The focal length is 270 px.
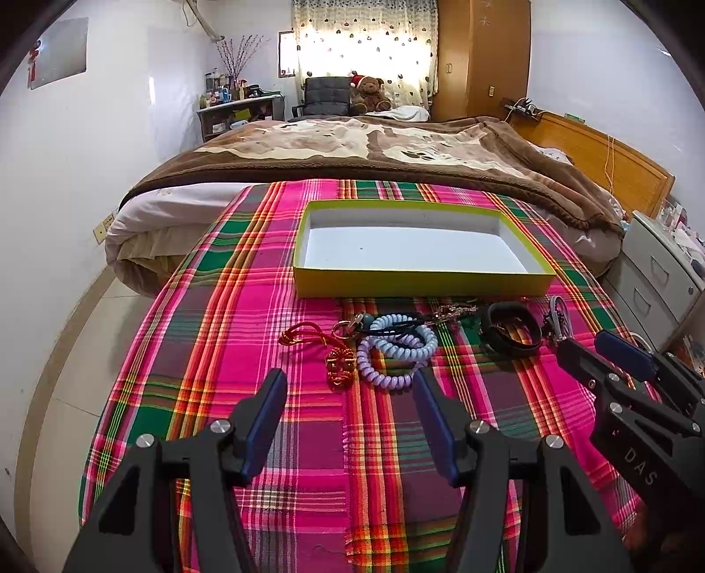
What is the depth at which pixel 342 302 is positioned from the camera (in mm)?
246

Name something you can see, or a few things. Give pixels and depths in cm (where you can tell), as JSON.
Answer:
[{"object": "yellow-green tray", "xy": [423, 284], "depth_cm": 23.8}, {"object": "lilac coil bracelets", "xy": [397, 353]}, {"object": "brown blanket", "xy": [375, 150]}, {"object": "plaid cloth", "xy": [247, 309], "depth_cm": 23.6}]

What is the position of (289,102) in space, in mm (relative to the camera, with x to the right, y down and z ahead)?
(-570, -1951, 2059)

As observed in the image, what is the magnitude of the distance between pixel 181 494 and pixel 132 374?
11.7cm

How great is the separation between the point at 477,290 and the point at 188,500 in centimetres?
29.5

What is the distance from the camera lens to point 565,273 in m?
0.292

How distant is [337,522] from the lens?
11.7cm

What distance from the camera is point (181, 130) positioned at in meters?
1.513

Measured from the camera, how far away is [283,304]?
24.1cm

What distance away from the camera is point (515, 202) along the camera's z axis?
445 millimetres

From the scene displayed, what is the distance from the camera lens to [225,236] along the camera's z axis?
32.5 cm

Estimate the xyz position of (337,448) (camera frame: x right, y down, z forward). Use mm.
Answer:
(-7, 91, 153)

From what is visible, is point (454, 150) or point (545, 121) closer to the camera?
point (454, 150)

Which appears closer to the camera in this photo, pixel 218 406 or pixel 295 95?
pixel 218 406

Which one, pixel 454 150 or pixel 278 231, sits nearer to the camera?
pixel 278 231

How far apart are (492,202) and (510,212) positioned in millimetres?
41

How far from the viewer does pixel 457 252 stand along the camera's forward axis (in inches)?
12.10

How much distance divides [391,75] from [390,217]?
2.614 m
